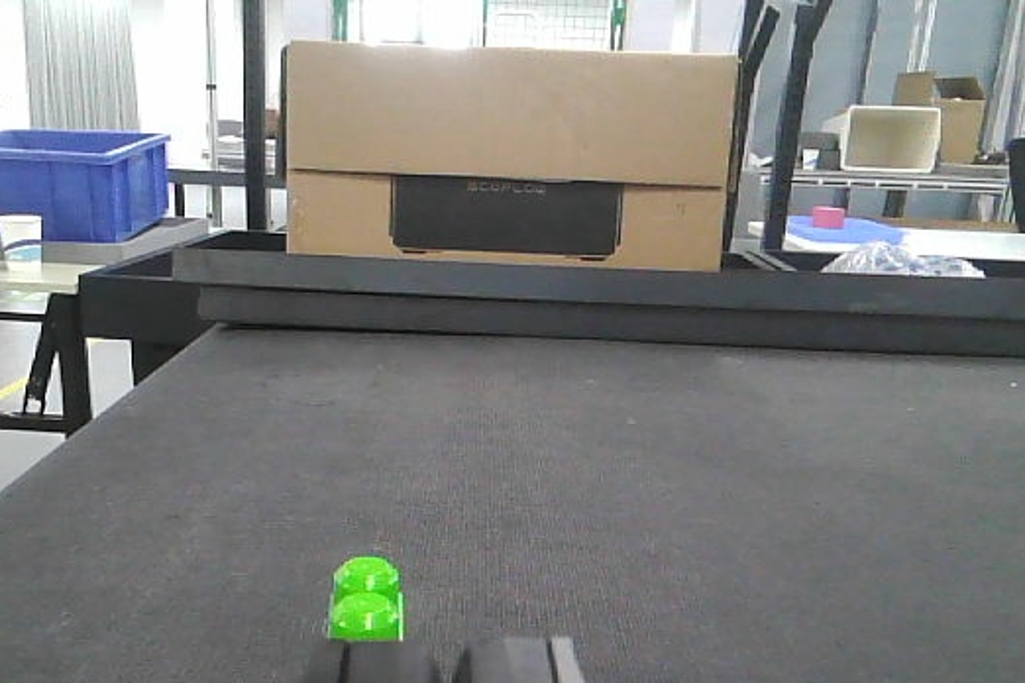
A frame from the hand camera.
Moving the paper cup over to the cardboard box near (466, 156) requires a horizontal shift in the frame to the right.
The blue bin near (95, 185) is offset from the paper cup near (16, 230), in the camera's directions, by 8.9 cm to the right, 8.3 cm up and 7.0 cm forward.
the blue bin near (95, 185) is the destination; in depth from the camera, the cardboard box near (466, 156) goes farther
